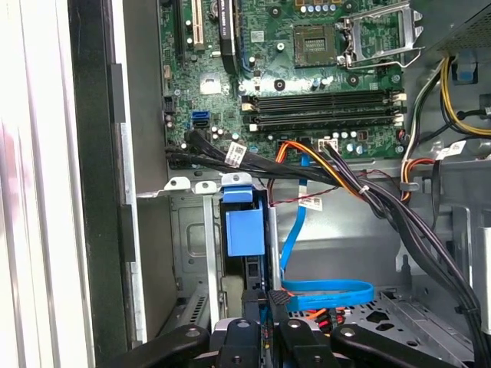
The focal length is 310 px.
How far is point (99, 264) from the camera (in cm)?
16.0
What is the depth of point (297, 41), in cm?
30.8
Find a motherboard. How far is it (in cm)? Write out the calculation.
Location: (259, 74)
Edge pixels: (163, 79), (401, 79)
Apparent span = 401 - 163 = 238 px
Physical span ≈ 24.3 cm
Depth = focal length * physical span / apparent span = 310 * 24.3 / 238 = 31.7 cm
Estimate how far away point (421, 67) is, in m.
0.315
